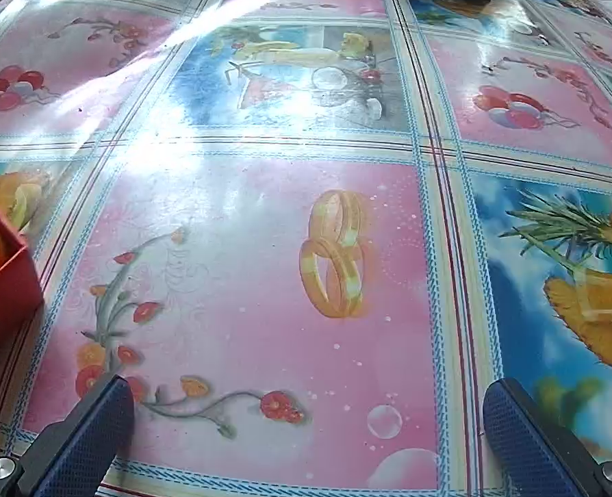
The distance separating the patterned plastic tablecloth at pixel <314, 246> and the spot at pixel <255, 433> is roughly 6.6 cm.
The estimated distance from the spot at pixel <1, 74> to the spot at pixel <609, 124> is 38.8 cm.
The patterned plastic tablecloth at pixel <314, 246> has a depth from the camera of 14.4 cm.
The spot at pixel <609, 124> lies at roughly 20.1 cm from the camera.
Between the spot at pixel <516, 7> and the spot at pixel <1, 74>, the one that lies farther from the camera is the spot at pixel <516, 7>.
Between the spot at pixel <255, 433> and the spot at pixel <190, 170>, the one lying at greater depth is the spot at pixel <190, 170>.
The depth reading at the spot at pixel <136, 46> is 24.3 cm.
